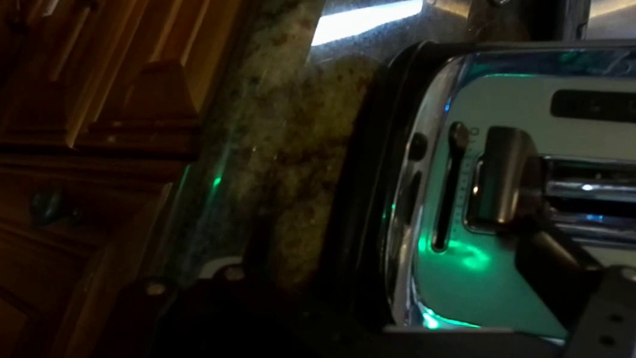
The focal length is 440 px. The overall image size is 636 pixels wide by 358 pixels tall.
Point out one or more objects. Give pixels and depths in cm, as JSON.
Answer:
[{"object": "larger dark metallic lever knob", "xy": [503, 176], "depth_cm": 15.8}, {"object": "toaster", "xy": [475, 292], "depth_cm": 16.6}]

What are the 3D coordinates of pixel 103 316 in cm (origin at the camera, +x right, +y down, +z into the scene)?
(-10.5, 6.8, 21.3)

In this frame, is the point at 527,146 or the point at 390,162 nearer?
the point at 527,146

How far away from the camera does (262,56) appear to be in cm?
18.7

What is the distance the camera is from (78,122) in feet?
1.049

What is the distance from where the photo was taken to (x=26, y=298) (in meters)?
0.268

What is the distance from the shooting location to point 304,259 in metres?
0.201

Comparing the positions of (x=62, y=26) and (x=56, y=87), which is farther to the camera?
(x=62, y=26)

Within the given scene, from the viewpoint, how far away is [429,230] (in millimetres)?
183

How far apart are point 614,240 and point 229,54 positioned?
0.632 ft

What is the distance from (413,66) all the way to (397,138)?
0.040 m

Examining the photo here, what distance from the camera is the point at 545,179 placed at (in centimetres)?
16.7

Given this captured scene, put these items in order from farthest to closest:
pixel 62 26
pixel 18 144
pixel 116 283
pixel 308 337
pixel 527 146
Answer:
pixel 62 26
pixel 18 144
pixel 116 283
pixel 527 146
pixel 308 337

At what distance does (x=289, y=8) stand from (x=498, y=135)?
0.335 ft

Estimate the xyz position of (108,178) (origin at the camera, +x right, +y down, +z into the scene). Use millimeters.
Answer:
(-126, 0, 262)

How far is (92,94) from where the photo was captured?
0.326 metres

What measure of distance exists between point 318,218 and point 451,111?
77 millimetres

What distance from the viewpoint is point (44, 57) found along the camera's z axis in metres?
0.423
